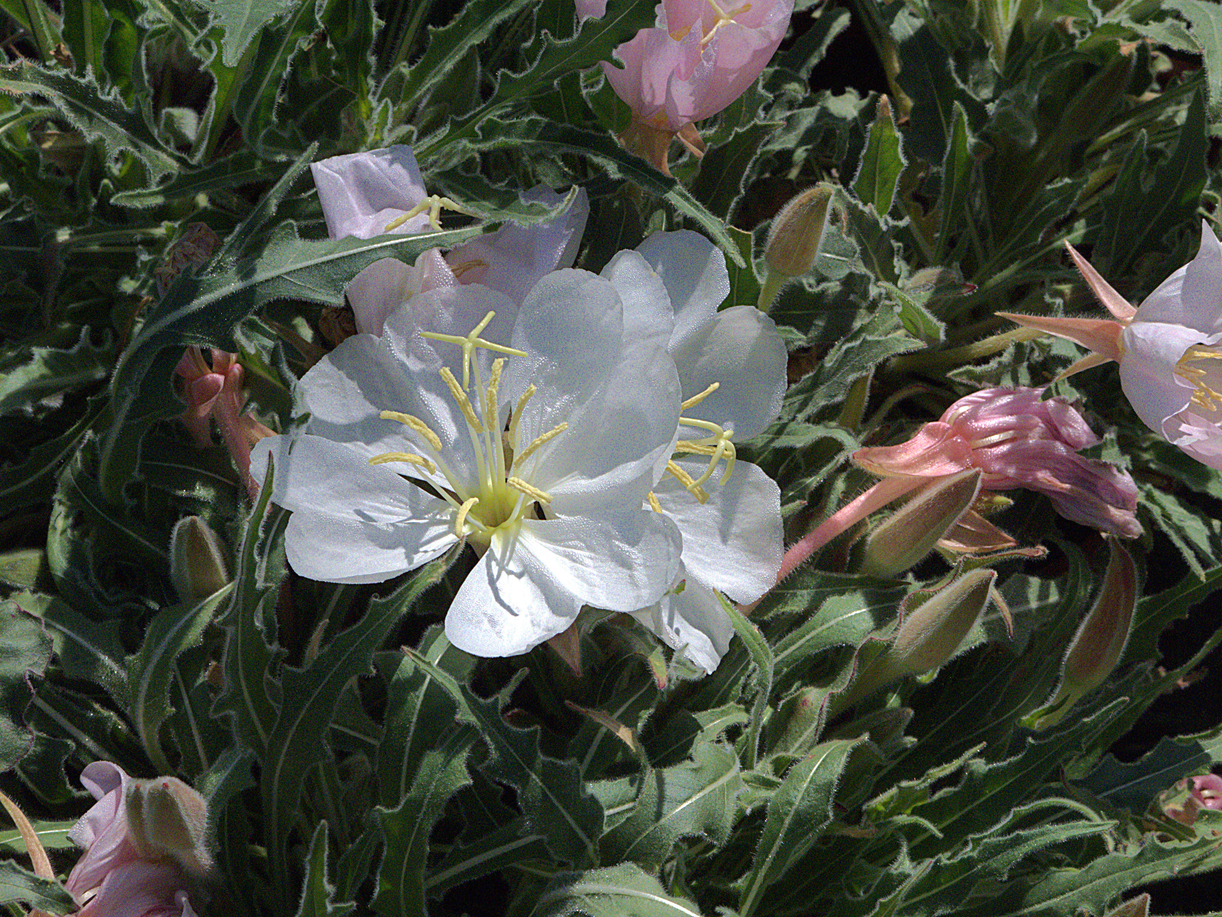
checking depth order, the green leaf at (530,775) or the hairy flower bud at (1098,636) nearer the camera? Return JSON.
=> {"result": "green leaf"}
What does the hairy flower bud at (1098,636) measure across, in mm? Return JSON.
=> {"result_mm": 10}
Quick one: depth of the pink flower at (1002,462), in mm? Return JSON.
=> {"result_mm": 322}
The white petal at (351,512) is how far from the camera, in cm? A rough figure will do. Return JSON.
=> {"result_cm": 28}
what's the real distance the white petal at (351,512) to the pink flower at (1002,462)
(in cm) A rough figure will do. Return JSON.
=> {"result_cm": 13}
